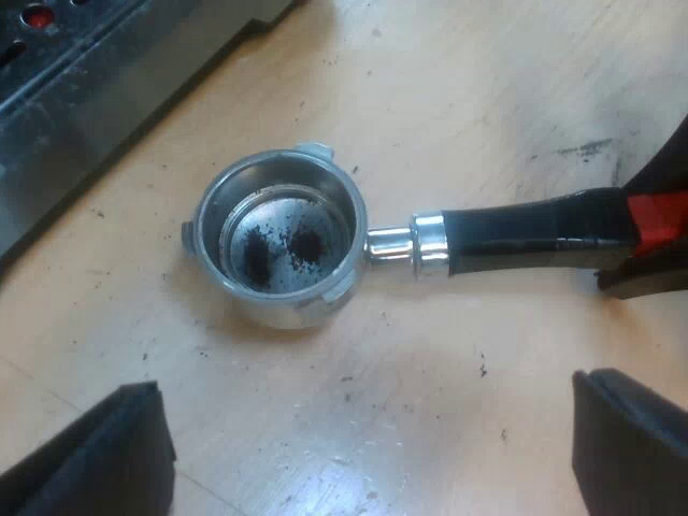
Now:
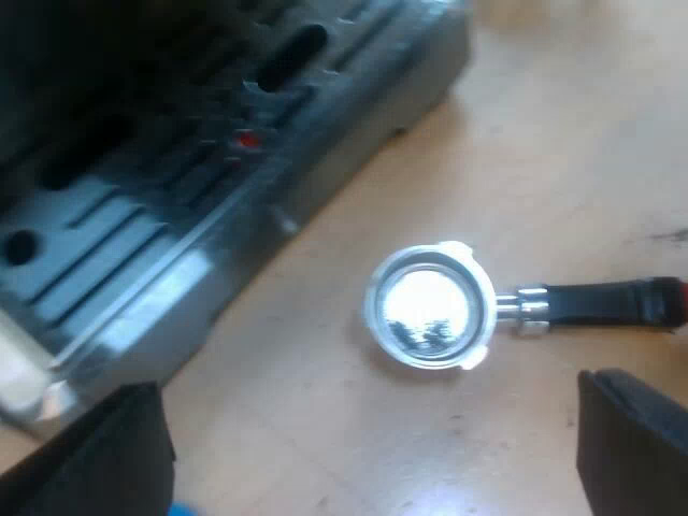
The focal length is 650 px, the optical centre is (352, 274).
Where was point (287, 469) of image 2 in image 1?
hidden
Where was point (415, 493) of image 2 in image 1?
[297, 483]
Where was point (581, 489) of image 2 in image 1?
[500, 454]
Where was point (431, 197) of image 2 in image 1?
[301, 111]
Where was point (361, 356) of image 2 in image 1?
[219, 312]
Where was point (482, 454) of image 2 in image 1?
[380, 423]
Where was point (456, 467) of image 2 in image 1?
[348, 442]
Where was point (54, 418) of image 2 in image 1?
out of view
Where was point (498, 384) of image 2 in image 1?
[395, 334]
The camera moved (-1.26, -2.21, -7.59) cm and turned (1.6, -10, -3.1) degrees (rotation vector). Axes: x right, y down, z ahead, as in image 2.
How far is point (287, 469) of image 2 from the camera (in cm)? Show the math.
In image 1: hidden, so can't triangulate
Estimated depth ≈ 31.2 cm
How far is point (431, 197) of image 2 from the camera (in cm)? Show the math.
In image 1: (301, 111)
Lens distortion: small
Without the rotation = (301, 111) rotated by (-1.6, 10, 3.1) degrees = (423, 130)
Shift in y = 130 - 197 = -67 px
Pixels from centre = 130 - 274 = -144 px
Depth = (focal length · move down - pixels from centre · move ahead) / shift = (650 · (-2.21) - (-144) · (-7.59)) / (-67) = (-1436.5 - 1092.96) / (-67) = -2529.46 / (-67) = 37.8 cm
